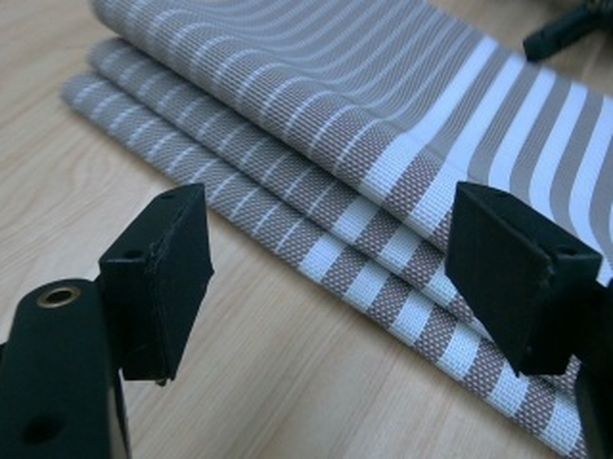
For the log: distance between the point at (512, 167) and the point at (219, 121), in cm? Leave out the unit. Answer: 16.7
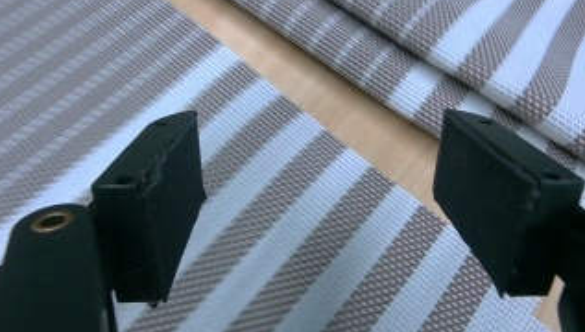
For the log: distance between the point at (576, 106) and the point at (438, 214), in cm? Leave out the unit. Answer: 6.0
